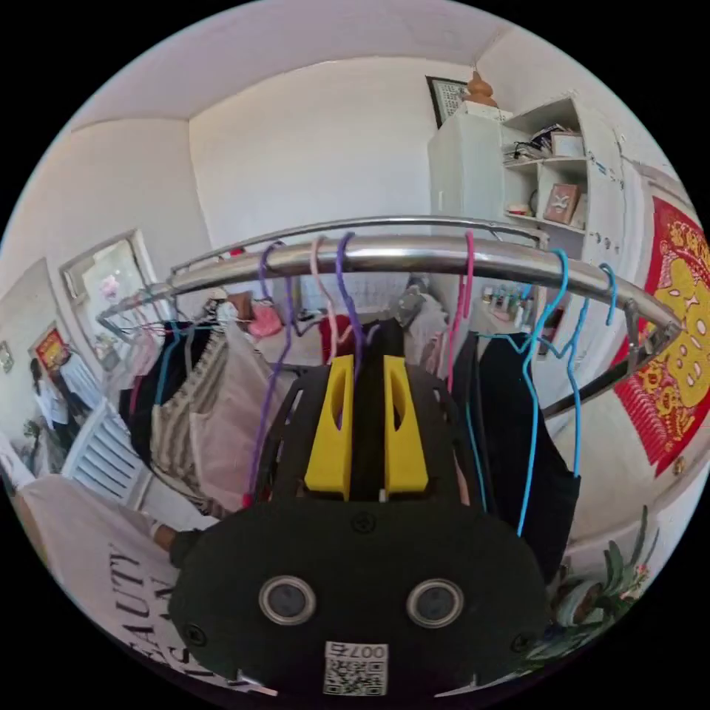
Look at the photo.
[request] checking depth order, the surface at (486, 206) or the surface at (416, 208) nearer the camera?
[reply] The surface at (486, 206).
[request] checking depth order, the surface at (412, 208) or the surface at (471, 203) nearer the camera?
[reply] The surface at (471, 203).
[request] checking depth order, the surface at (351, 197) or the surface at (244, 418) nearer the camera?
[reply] The surface at (244, 418).
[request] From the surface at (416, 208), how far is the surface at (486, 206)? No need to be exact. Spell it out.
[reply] Six hundred seventy-three millimetres.
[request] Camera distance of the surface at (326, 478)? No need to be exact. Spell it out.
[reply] Sixty millimetres.
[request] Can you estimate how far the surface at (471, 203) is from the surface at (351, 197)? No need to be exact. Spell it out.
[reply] Nine hundred forty-three millimetres.
